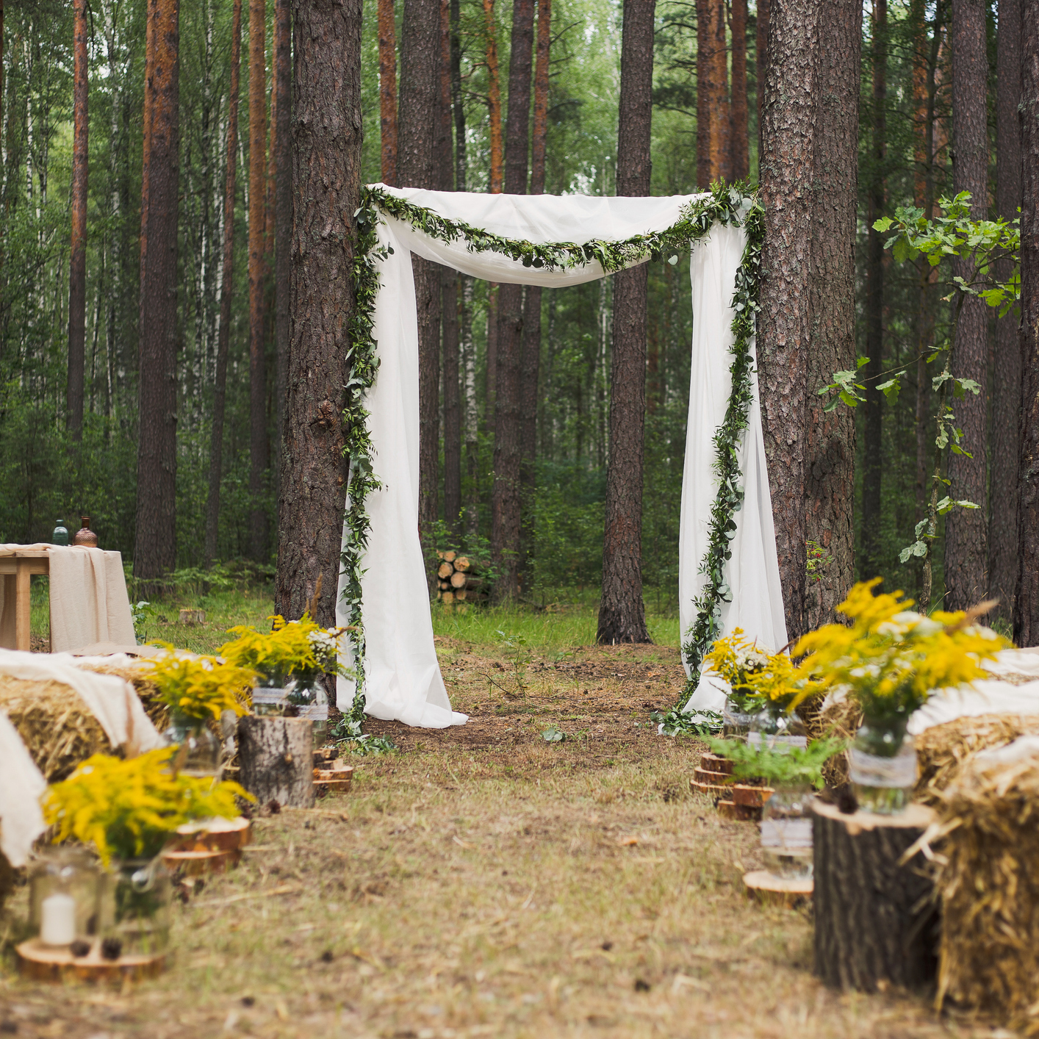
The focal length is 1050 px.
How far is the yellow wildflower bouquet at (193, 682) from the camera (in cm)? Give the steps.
Endpoints: (147, 670), (249, 686)
True span: about 32.6 cm
Apparent span = sqrt((249 - 147)^2 + (686 - 670)^2) = 103 px
Depth = focal length * true span / apparent span = 1050 * 32.6 / 103 = 332.3 cm
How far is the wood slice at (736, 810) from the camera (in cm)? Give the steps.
Endpoints: (716, 807), (761, 816)
True span: about 16.8 cm
Apparent span = sqrt((761 - 716)^2 + (816 - 807)^2) = 46 px
Depth = focal length * true span / apparent span = 1050 * 16.8 / 46 = 383.5 cm
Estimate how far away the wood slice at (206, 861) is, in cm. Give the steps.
Endpoints: (163, 862), (238, 862)
True span: about 22.3 cm
Apparent span = 238 - 163 = 75 px
Depth = focal length * true span / apparent span = 1050 * 22.3 / 75 = 312.2 cm
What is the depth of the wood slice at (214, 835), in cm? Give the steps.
Endpoints: (168, 841), (250, 840)
True span: about 24.9 cm
Apparent span = sqrt((250 - 168)^2 + (841 - 840)^2) = 82 px
Depth = focal length * true span / apparent span = 1050 * 24.9 / 82 = 318.8 cm
